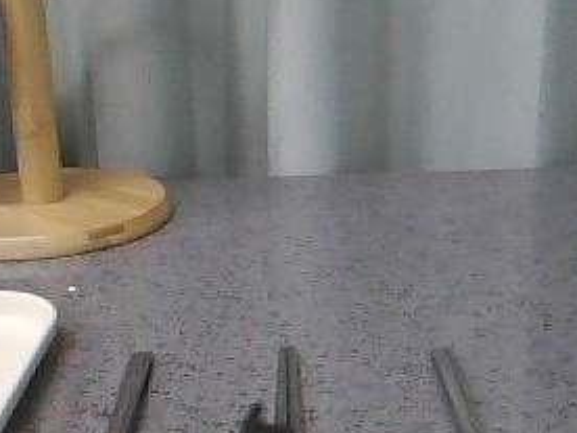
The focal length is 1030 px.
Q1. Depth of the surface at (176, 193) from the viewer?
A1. 0.638 metres

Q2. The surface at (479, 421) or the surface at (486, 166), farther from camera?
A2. the surface at (486, 166)

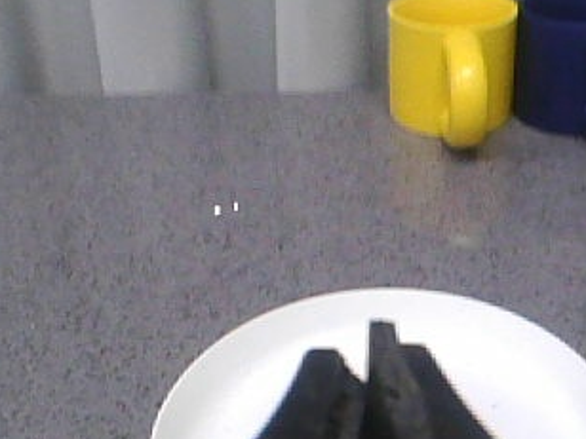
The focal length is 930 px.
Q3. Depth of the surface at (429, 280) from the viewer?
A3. 0.487 metres

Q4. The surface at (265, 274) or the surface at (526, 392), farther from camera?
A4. the surface at (265, 274)

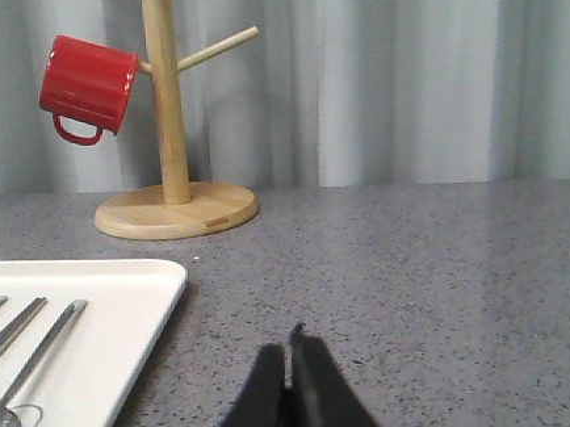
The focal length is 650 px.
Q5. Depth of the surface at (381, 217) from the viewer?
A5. 0.573 metres

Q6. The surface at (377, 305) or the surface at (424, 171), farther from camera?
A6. the surface at (424, 171)

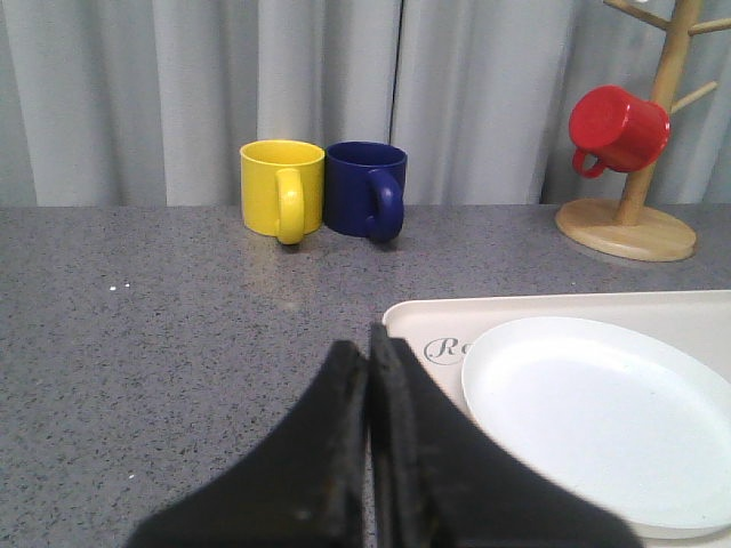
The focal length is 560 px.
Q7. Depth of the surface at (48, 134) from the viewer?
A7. 0.595 metres

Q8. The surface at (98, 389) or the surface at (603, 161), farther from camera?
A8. the surface at (603, 161)

